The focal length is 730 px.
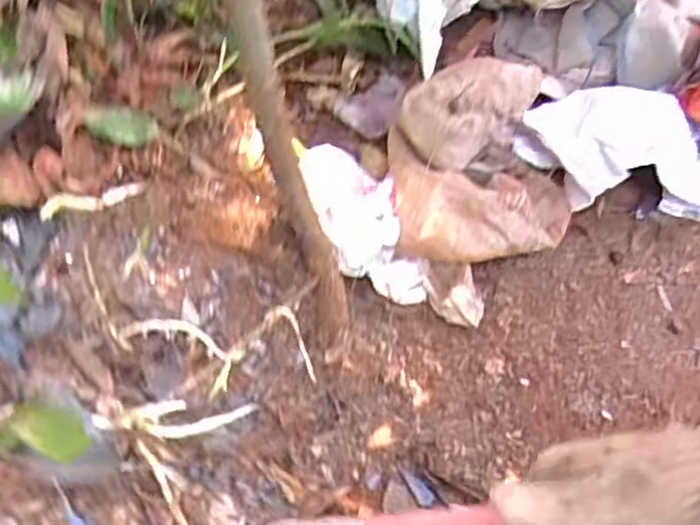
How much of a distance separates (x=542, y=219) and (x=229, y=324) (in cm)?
54.9

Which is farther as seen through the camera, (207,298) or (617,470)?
(207,298)

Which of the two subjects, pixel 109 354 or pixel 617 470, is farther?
pixel 109 354

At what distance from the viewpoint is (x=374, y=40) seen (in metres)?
1.393

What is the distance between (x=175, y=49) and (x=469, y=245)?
1.908ft

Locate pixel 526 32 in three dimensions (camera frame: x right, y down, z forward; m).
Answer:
(0.350, -0.455, 1.438)

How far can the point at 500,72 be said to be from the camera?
1.276 metres

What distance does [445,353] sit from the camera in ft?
3.883

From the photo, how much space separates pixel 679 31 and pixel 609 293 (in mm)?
486

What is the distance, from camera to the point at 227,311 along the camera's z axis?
1.176m

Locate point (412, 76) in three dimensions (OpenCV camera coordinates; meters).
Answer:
(0.124, -0.367, 1.436)

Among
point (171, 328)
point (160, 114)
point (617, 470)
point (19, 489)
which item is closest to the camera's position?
point (617, 470)

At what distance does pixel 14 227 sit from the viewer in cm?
106.8

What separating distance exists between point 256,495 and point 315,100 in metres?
0.756

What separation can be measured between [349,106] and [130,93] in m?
0.437

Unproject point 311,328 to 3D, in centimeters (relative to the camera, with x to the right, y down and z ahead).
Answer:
(-6.3, 10.7, 117.4)

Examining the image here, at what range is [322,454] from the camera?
1.077 metres

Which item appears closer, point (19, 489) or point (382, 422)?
point (19, 489)

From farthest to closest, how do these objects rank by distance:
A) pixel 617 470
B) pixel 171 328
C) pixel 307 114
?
pixel 307 114, pixel 171 328, pixel 617 470

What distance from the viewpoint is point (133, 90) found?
3.632 feet

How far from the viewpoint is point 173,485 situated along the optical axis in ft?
3.255

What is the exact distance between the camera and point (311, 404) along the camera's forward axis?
1103 mm

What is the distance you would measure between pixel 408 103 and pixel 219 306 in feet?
1.497
